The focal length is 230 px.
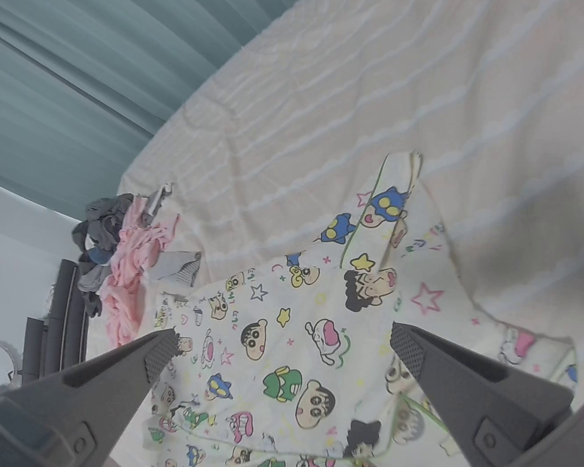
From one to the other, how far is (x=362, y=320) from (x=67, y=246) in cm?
282.7

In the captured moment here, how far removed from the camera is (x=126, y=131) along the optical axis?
1228mm

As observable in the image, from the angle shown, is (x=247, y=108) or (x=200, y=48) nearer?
(x=247, y=108)

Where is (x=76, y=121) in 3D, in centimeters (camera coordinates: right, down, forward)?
(-142.1, -71.7, 103.5)

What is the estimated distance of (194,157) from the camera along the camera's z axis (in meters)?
0.61

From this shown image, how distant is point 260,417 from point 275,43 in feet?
2.89

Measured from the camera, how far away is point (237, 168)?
0.45 m

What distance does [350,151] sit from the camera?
295 mm

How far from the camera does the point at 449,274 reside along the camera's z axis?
161mm

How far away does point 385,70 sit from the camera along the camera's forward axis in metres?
0.30

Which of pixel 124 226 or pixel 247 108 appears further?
pixel 124 226

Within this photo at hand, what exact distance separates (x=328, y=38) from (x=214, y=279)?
0.57 metres

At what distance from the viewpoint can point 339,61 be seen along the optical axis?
1.239 feet

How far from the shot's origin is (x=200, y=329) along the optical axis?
1.151 feet

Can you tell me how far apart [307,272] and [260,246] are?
0.10 meters

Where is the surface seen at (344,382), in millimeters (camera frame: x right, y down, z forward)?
(54, 149, 208)

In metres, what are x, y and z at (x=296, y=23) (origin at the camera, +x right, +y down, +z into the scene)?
(0.023, -0.656, 0.560)

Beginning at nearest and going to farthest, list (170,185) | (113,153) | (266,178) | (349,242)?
(349,242) → (266,178) → (170,185) → (113,153)

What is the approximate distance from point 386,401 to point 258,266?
226 millimetres

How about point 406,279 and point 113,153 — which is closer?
point 406,279

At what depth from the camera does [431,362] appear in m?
0.07

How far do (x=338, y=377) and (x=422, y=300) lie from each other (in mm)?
118

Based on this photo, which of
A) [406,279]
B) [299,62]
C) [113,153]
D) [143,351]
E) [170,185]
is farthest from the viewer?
[113,153]
